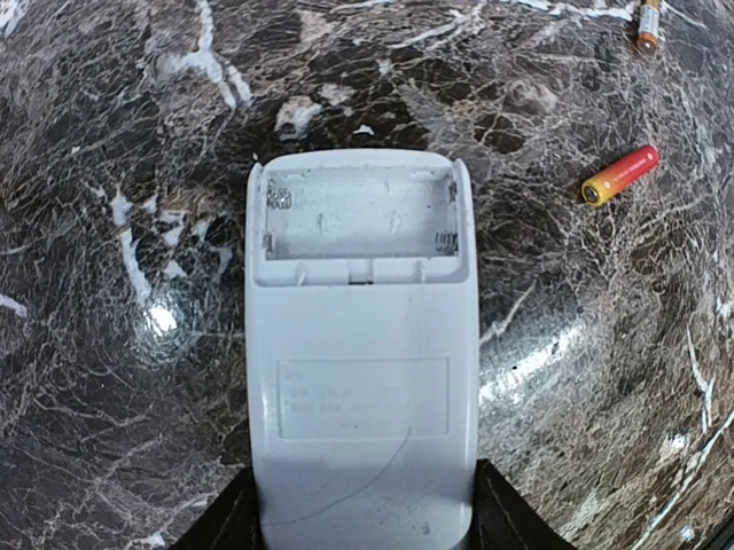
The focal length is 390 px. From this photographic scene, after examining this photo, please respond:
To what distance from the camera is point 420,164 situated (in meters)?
0.091

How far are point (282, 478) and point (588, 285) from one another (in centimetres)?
12.4

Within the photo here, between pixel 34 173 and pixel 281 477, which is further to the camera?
pixel 34 173

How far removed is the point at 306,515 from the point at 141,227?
0.099 m

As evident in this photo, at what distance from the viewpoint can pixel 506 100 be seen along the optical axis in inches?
4.96

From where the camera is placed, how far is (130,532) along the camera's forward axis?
0.383 ft

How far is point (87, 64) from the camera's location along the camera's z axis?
11.0 centimetres

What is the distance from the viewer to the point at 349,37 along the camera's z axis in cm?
12.0

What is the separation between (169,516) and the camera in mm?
118

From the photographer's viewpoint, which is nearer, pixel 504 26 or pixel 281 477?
pixel 281 477

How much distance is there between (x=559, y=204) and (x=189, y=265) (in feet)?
0.424

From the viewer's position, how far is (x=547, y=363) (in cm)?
13.0

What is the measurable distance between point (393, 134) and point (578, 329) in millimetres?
98

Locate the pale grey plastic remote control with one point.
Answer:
[361, 378]

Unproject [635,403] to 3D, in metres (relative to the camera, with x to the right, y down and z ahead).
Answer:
(0.122, 0.056, 0.136)

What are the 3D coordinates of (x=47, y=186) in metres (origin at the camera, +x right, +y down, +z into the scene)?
(-0.113, -0.033, 0.110)

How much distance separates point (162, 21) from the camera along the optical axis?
0.369 feet

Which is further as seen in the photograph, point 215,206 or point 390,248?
point 215,206

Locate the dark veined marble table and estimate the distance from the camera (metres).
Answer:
(92, 344), 0.114 metres
